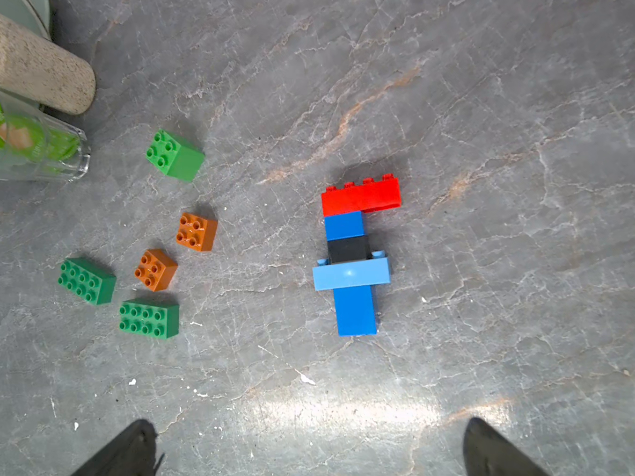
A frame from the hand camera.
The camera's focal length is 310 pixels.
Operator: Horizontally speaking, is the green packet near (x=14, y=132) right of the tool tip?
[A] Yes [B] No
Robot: [B]
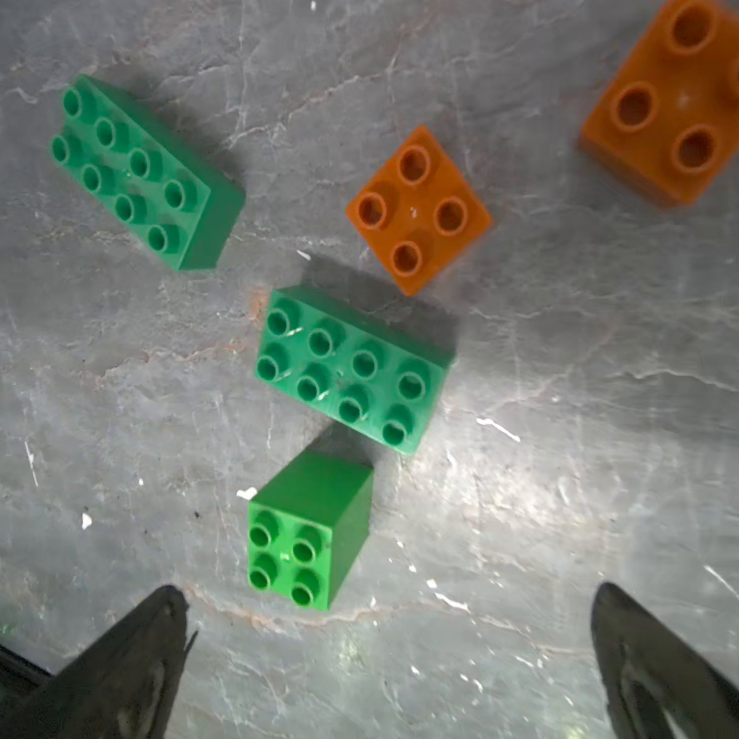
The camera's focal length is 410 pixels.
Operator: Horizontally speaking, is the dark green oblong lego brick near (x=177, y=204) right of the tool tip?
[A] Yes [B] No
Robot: [B]
